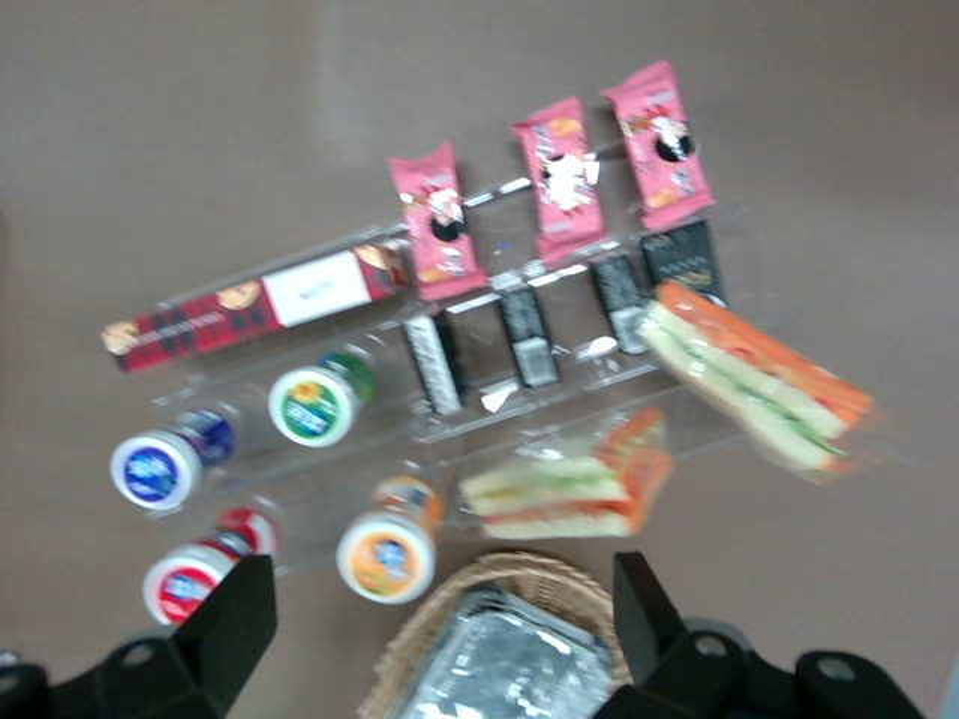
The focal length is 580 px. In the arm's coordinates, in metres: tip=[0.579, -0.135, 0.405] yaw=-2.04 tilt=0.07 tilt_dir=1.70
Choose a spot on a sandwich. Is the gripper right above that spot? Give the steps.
Sandwich: at (797, 408)
Spot straight below the gripper: (502, 346)
Gap right in the picture: about 0.172 m
Gap up in the picture: about -0.004 m
Picture right, in the arm's axes = (cos(yaw), sin(yaw)) = (cos(-2.04), sin(-2.04)) = (-0.452, -0.892)
Picture up, in the arm's axes = (-sin(yaw), cos(yaw)) = (0.892, -0.452)
Move = gap right * picture right + gap up * picture up = 0.172 * (-0.452, -0.892) + (-0.004) * (0.892, -0.452) = (-0.081, -0.152) m
New position = tip + move = (0.579, -0.135) + (-0.081, -0.152) = (0.498, -0.287) m
Distance to move = sqrt((-0.081)^2 + (-0.152)^2) = 0.172 m
Lined up (within 0.02 m)? 0.172 >= 0.02, so no
